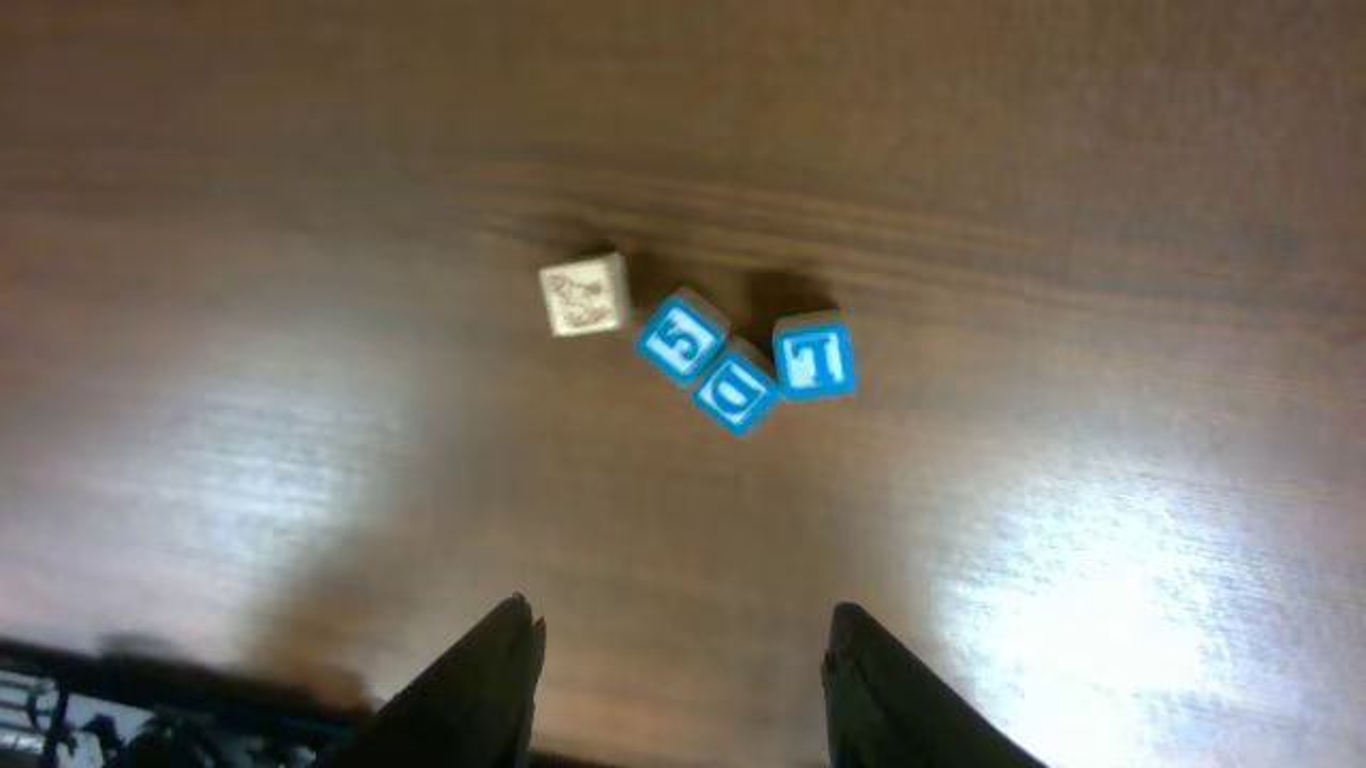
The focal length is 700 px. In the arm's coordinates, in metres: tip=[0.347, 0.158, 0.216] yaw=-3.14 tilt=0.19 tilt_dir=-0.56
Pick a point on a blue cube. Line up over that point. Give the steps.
Blue cube: pixel (814, 350)
Spot straight below the gripper: (763, 297)
Offset right in the picture ≈ 0.023 m
Offset up in the picture ≈ -0.012 m
Picture right, in the arm's axes = (cos(yaw), sin(yaw)) = (cos(-3.14), sin(-3.14)) = (-1.000, -0.002)
Picture up, in the arm's axes = (-sin(yaw), cos(yaw)) = (0.002, -1.000)
Move = offset right × picture right + offset up × picture up = 0.023 × (-1.000, -0.002) + (-0.012) × (0.002, -1.000) = (-0.023, 0.012) m
New position = tip + move = (0.347, 0.158) + (-0.023, 0.012) = (0.324, 0.170) m
Distance to move = √((-0.023)² + 0.012²) = 0.026 m
Lined up before moving (within 0.02 m)? 0.026 ≥ 0.02, so no
